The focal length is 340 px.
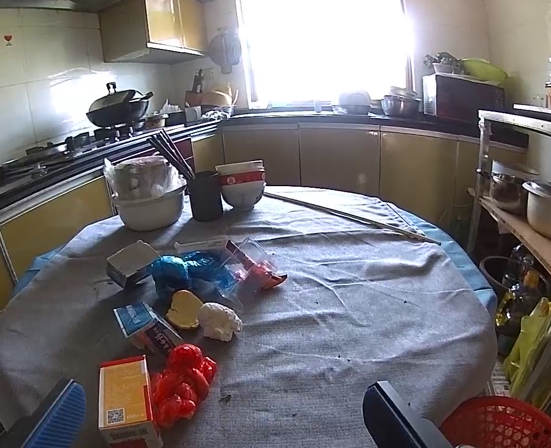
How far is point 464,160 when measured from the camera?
1549mm

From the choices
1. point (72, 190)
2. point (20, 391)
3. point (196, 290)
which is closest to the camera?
point (20, 391)

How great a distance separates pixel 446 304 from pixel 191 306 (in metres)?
0.351

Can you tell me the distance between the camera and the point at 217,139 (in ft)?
5.947

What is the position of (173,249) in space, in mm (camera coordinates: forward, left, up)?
(618, 195, -46)

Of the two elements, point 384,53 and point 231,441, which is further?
point 384,53

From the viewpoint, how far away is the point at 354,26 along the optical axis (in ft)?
6.566

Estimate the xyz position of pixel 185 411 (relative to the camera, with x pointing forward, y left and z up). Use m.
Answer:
(0.239, 0.072, -0.155)

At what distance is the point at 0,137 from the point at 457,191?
217.4 cm

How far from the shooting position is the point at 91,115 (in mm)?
1311

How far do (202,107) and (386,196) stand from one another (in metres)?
1.255

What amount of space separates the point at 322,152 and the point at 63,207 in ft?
4.320

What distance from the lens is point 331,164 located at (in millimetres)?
1762

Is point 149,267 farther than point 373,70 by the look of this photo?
No

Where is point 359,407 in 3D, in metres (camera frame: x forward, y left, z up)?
(0.275, -0.085, -0.167)

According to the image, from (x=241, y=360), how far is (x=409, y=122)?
1.637m

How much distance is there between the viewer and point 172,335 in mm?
329

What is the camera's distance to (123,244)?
666 millimetres

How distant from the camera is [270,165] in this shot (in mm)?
1840

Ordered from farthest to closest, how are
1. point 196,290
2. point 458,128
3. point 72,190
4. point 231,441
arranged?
point 458,128 → point 72,190 → point 196,290 → point 231,441

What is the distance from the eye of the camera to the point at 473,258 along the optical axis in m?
1.147

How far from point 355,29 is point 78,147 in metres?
1.926
